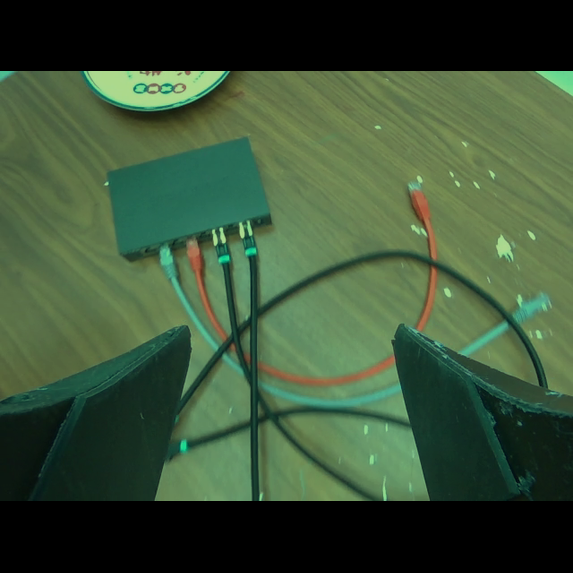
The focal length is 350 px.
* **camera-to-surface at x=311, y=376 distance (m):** 0.34
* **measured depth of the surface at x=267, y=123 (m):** 0.42
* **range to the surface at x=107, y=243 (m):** 0.38
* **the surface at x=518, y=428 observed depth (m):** 0.07
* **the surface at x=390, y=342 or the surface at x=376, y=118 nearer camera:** surface at x=390, y=342
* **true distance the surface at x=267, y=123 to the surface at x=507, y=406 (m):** 0.42
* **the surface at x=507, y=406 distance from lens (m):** 0.07
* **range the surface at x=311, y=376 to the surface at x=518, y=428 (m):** 0.28
